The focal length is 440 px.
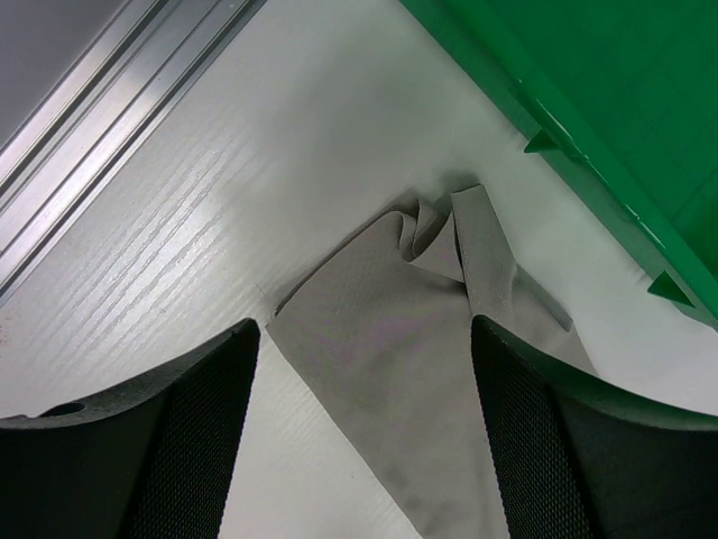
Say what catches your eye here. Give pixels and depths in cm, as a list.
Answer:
- crumpled cuff [393, 327]: 24.6 cm

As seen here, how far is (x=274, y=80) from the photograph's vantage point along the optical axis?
8.26 inches

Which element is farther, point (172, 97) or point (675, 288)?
point (675, 288)

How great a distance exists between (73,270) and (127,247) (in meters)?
0.028

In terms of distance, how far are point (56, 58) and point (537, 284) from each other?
0.884 ft

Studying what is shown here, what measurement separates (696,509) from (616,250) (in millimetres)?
251

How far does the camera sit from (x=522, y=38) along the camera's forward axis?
22.8 centimetres

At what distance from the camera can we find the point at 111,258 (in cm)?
21.4

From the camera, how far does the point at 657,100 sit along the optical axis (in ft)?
0.821

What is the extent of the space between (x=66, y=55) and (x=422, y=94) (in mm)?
164

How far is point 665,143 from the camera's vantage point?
258mm

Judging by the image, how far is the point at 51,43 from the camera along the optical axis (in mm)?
189

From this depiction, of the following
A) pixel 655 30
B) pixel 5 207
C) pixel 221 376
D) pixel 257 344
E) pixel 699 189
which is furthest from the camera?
pixel 699 189

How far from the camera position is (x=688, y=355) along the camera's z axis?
30.2 cm

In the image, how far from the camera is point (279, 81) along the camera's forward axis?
0.210 m

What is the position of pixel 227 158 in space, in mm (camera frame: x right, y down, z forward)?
(-67, -55, 214)

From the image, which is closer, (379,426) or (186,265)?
(186,265)

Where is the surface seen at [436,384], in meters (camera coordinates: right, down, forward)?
(0.043, 0.067, 0.262)
